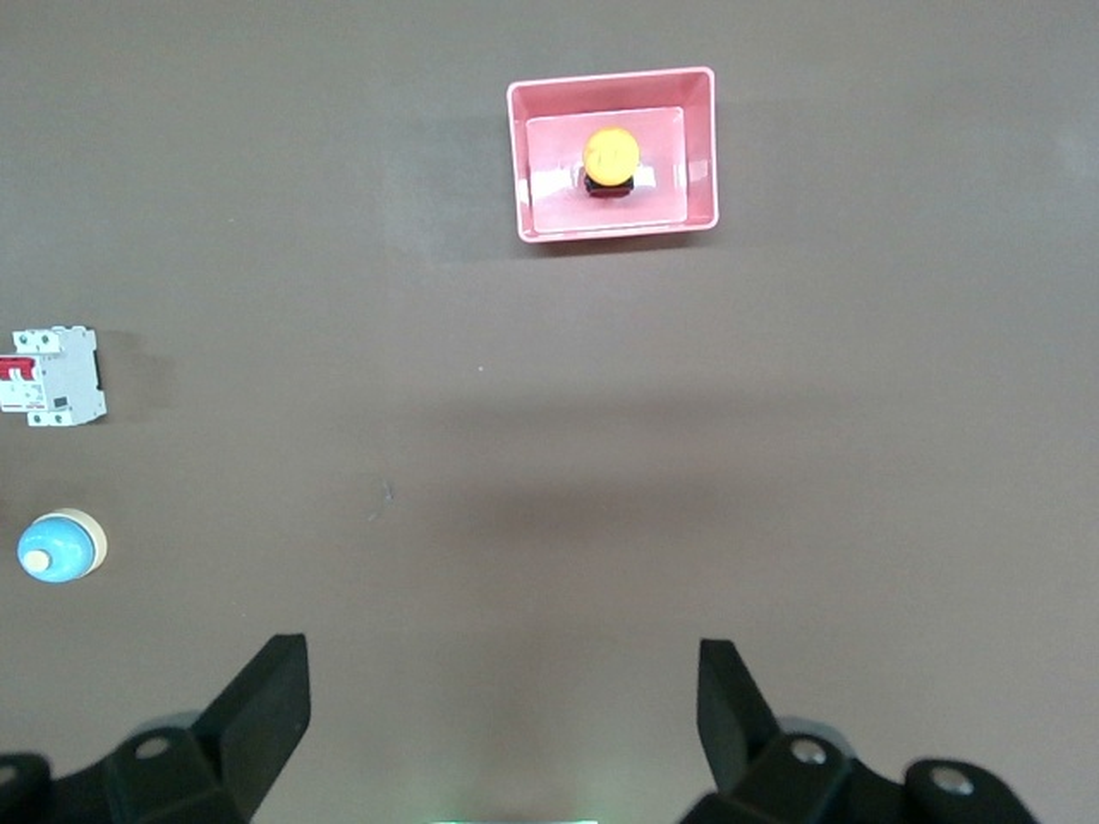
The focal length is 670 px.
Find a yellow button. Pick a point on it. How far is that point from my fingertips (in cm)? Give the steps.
Where the fingertips would meet: pixel (510, 656), depth ≈ 16.4 cm
Yellow button: pixel (612, 155), depth ≈ 45.4 cm
Ahead = object depth - fingertip depth = 45.4 - 16.4 = 29.0 cm
Right of the fingertips ≈ 5.1 cm
Down from the fingertips ≈ -23.7 cm
Distance = √(ahead² + right² + down²) = √(29.0² + 5.1² + (-23.7)²) = 37.8 cm
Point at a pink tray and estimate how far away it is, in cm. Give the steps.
Location: (665, 107)
Edge pixels: (609, 76), (622, 235)
Apparent size = √((622 - 609)² + (235 - 76)²) = 160 px
Actual size ≈ 12.0 cm
Depth = focal length · actual size / apparent size = 670 · 12.0 / 160 = 50.2 cm
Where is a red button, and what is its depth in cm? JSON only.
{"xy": [9, 364], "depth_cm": 49.9}
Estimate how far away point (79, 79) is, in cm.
52.4
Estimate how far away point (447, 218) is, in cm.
54.2
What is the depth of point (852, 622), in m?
0.61
